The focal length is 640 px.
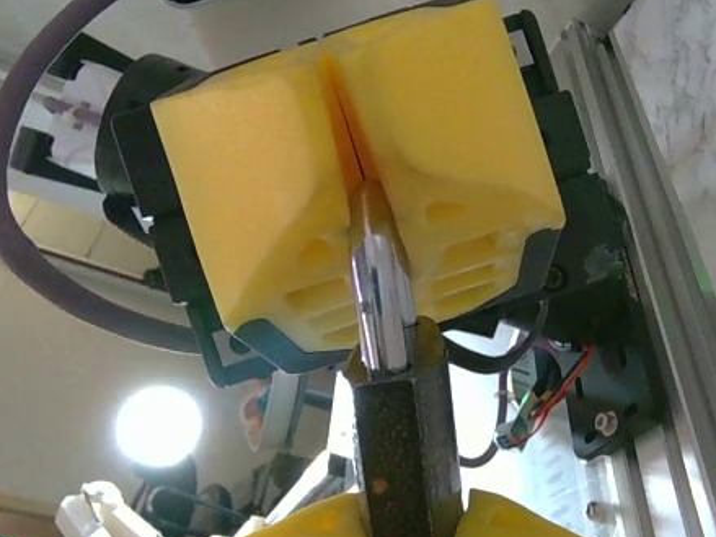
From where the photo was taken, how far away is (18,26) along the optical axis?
661mm

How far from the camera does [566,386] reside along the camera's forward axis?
38.8 centimetres

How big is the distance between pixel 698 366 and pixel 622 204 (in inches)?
5.53

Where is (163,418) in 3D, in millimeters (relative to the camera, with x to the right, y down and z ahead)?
(-375, 292, 1271)

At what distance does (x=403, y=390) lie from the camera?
72mm

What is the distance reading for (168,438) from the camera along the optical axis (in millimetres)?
1262

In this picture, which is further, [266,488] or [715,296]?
[266,488]

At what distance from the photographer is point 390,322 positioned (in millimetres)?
74

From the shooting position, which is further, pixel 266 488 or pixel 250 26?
pixel 266 488

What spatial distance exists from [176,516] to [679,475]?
1.512 metres

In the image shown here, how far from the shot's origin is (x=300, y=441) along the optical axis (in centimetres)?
247.3

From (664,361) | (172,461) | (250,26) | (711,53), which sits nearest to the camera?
(250,26)

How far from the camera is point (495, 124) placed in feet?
0.230

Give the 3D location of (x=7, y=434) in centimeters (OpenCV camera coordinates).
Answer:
(-152.0, 72.5, 287.6)

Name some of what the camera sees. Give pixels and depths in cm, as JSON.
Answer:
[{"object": "key", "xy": [402, 487], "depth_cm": 7.3}, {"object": "aluminium rail", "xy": [649, 242], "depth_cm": 38.5}, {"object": "bright metal blade", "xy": [380, 291], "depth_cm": 7.4}]

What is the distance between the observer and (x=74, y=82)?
43.8 cm

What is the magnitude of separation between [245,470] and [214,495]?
110.6 centimetres

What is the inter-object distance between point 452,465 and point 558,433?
0.364m
